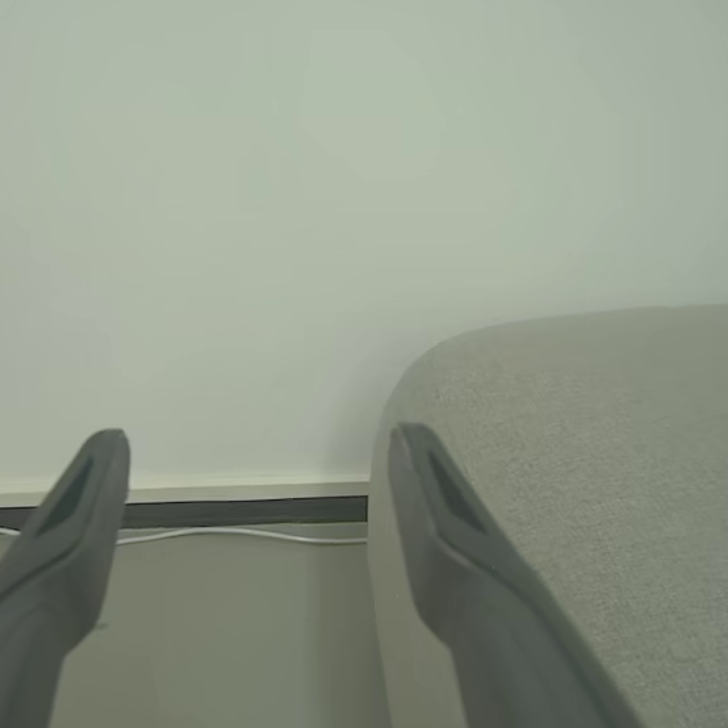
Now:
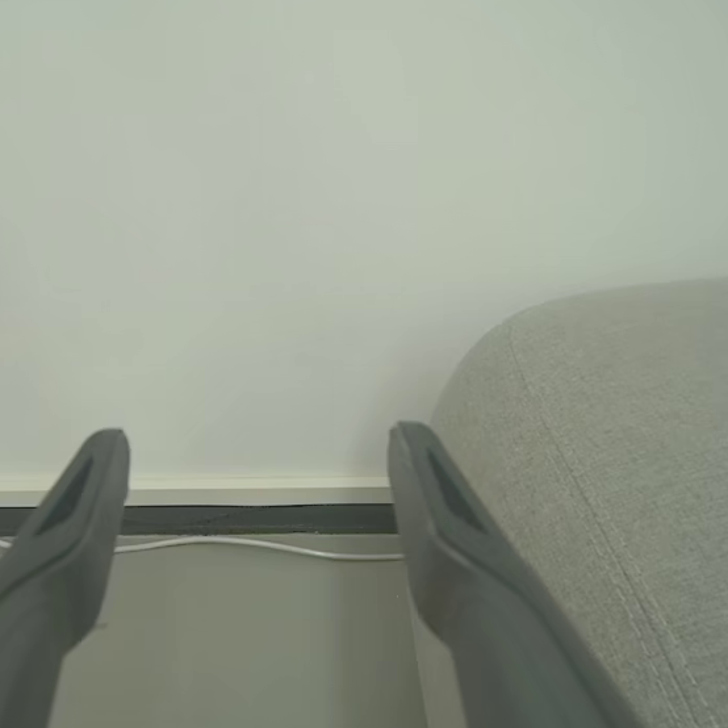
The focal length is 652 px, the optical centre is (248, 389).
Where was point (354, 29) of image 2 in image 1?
[312, 125]
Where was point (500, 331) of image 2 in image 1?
[424, 355]
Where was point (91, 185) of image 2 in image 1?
[108, 243]
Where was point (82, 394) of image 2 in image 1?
[98, 409]
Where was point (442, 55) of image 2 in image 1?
[380, 144]
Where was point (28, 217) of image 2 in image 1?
[57, 267]
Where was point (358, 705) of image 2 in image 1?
[330, 657]
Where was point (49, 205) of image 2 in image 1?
[74, 258]
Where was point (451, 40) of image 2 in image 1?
[386, 132]
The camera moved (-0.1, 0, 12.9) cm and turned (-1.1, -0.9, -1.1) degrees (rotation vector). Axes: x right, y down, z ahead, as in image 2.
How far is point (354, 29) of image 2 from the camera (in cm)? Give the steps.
In image 1: (312, 125)
Lens distortion: small
Without the rotation = (312, 125) rotated by (1.1, 0.9, 1.1) degrees = (328, 111)
Disparity in y = 111 - 29 = 82 px
Pixels from centre = 111 - 389 = -278 px
Depth = (focal length * move down - pixels from centre * move ahead) / disparity = (652 * 0 - (-278) * 12.9) / 82 = (0 - (-3586.2)) / 82 = 3586.2 / 82 = 43.7 cm
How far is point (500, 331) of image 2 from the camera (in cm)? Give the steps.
In image 1: (424, 355)
Lens distortion: small
Without the rotation = (424, 355) rotated by (1.1, 0.9, 1.1) degrees = (436, 346)
Disparity in x = 436 - 500 = -64 px
Pixels from centre = 436 - 248 = 188 px
Depth = (focal length * move right - pixels from centre * move ahead) / disparity = (652 * (-0.1) - 188 * 12.9) / (-64) = (-65.2 - 2425.2) / (-64) = -2490.4 / (-64) = 38.9 cm
